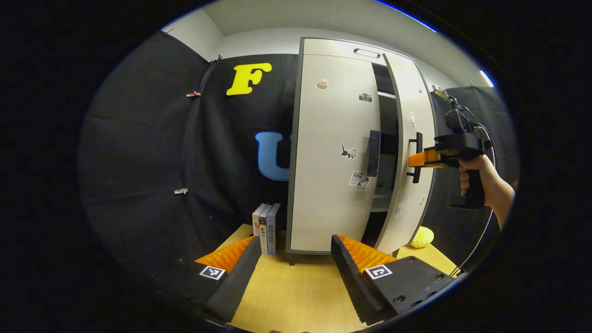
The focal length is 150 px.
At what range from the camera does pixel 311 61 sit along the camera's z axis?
1.256 feet

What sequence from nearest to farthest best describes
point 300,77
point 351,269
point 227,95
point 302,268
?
point 351,269 < point 300,77 < point 302,268 < point 227,95

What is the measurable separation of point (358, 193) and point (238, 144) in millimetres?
714

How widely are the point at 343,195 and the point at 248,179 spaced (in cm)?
61.2

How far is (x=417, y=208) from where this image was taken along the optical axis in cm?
38.4

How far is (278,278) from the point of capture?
430 millimetres

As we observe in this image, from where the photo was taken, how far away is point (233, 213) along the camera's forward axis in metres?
0.899

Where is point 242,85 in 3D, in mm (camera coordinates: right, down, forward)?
(-345, -611, 780)

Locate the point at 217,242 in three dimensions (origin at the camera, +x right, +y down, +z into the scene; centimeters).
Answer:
(-61.1, 66.5, 91.3)

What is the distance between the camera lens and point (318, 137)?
1.355 feet

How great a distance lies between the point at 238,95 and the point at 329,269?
1.177 m

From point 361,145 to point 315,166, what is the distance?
0.155 meters

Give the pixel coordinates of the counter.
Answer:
(296, 296)

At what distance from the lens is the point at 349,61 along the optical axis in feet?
1.200

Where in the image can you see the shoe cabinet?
(333, 51)

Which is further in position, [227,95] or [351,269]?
[227,95]

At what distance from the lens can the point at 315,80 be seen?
1.283 ft

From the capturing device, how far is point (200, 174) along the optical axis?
32.75 inches

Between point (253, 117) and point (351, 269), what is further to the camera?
point (253, 117)
